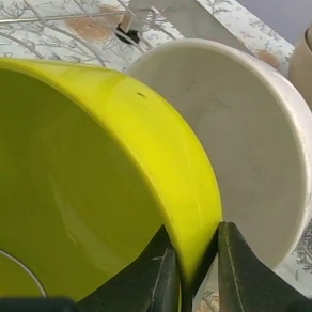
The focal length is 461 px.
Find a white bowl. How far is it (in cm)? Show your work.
Pixel: (254, 136)
Opposite edges: (185, 38), (307, 225)
Size in pixels = √((307 - 185)² + (225 - 38)²) = 223 px
Actual size ≈ 8.8 cm
Depth = focal length × actual size / size in pixels = 461 × 8.8 / 223 = 18.2 cm
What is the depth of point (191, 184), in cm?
12.6
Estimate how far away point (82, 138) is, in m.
0.173
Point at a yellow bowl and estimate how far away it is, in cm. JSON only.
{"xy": [63, 175], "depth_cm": 18.4}
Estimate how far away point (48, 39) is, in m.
0.363
